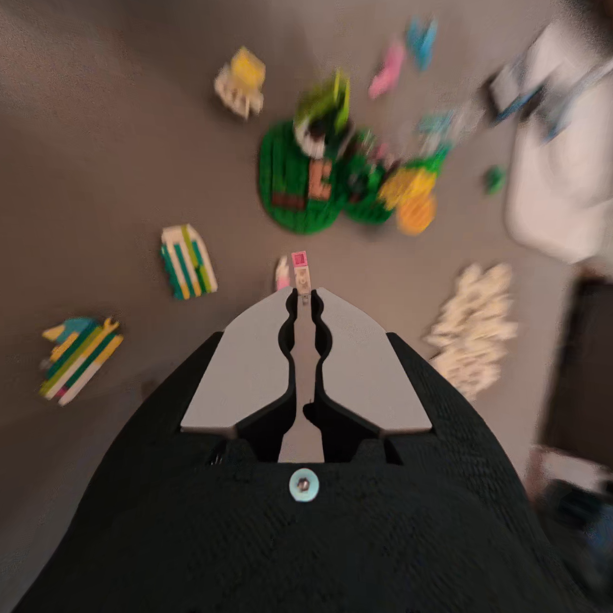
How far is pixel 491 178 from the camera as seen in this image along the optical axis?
0.850 ft

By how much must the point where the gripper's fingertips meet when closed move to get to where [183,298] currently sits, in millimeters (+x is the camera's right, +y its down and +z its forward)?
(-73, 3, 9)

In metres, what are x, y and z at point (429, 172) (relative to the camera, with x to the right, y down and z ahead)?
(0.079, -0.086, 0.165)

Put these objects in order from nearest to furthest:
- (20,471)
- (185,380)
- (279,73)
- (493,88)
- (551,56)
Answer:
(185,380)
(20,471)
(279,73)
(493,88)
(551,56)

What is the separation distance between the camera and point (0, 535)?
0.424 ft

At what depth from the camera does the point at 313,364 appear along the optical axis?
0.195 metres

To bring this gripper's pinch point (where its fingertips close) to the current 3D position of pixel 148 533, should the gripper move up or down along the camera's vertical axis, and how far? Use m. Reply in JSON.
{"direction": "down", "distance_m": 0.047}

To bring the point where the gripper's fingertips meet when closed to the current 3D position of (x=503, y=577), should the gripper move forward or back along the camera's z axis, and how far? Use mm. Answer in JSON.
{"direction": "back", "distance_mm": 105}

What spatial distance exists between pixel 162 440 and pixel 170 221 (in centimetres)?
13.6

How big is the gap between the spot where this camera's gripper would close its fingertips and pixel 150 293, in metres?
0.093

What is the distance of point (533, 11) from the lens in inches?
10.91

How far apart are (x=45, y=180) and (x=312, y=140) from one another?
5.94 inches

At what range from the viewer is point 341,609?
0.120 feet

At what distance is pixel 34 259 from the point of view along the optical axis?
133mm

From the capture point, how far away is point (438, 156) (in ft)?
0.534

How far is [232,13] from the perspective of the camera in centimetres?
16.6

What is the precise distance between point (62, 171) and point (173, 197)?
0.053 meters

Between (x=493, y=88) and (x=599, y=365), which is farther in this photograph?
(x=599, y=365)

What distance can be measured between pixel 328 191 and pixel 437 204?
0.122m

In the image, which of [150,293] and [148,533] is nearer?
[148,533]

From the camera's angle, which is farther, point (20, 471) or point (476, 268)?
point (476, 268)

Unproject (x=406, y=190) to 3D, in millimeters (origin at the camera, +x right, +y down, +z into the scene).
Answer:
(60, -69, 153)

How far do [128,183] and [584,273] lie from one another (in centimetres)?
55.3

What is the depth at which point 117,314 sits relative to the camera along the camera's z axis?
0.484 ft

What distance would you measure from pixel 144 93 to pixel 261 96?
70mm

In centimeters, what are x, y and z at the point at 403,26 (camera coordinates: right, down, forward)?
(8.1, -23.5, 21.6)

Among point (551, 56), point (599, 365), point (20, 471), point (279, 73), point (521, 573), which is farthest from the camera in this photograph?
point (599, 365)
